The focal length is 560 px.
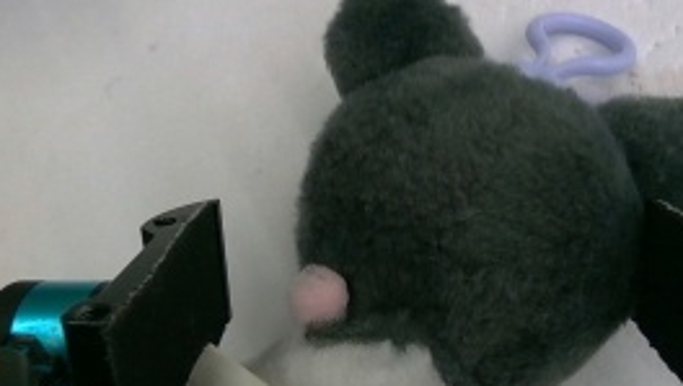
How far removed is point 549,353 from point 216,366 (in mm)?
49

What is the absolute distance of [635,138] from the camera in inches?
3.97

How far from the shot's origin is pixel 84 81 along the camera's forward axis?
18.0 cm

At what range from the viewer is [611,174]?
0.283 feet

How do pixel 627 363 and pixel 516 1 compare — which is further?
pixel 516 1

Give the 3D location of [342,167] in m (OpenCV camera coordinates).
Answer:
(0.000, -0.004, 0.089)

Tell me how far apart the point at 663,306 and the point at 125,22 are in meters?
0.174

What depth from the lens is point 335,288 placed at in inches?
3.23

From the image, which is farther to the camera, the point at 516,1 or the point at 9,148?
the point at 9,148

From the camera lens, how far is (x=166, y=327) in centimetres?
7.3

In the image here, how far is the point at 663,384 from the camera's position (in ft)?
0.358

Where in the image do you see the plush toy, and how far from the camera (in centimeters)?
(472,242), 8.0 centimeters

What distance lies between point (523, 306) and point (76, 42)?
16.9 centimetres

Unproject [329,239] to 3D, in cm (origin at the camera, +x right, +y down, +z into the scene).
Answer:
(-0.2, 0.7, 8.8)

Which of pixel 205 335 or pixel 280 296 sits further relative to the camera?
pixel 280 296

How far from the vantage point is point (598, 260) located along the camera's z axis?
0.084 meters

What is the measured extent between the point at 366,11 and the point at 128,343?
0.255 ft

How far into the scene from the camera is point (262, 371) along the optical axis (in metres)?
0.080
